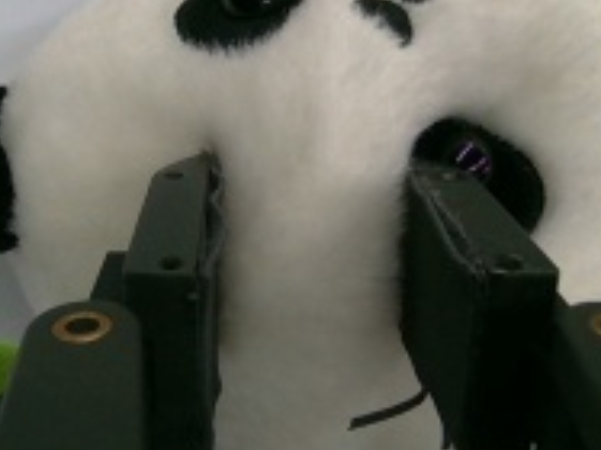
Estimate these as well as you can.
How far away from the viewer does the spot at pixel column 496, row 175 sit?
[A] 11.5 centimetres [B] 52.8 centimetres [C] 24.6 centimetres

A

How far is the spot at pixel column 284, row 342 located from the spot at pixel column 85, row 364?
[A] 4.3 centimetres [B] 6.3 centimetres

A

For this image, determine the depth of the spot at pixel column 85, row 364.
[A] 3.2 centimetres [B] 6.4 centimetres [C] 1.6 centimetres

B

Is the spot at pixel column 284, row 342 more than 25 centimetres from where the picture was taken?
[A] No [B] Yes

A

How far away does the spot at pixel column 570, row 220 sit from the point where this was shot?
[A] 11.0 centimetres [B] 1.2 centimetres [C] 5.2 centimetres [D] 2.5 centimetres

A

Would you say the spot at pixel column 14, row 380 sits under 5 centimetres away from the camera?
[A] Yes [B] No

B

